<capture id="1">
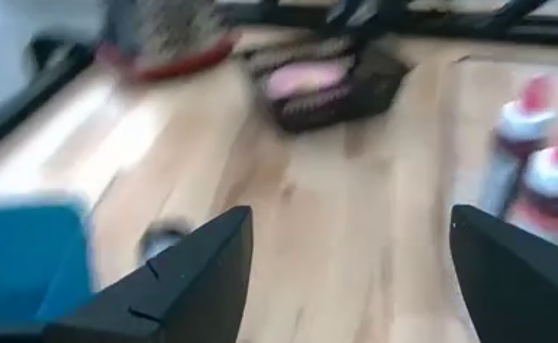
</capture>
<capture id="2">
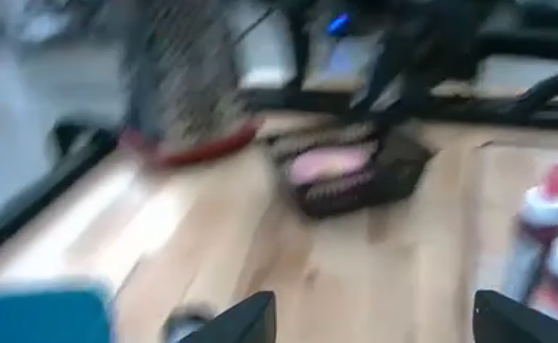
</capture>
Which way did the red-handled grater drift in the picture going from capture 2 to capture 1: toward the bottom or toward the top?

Toward the top.

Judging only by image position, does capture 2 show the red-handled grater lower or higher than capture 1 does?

Lower.

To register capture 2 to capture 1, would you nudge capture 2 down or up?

Up.

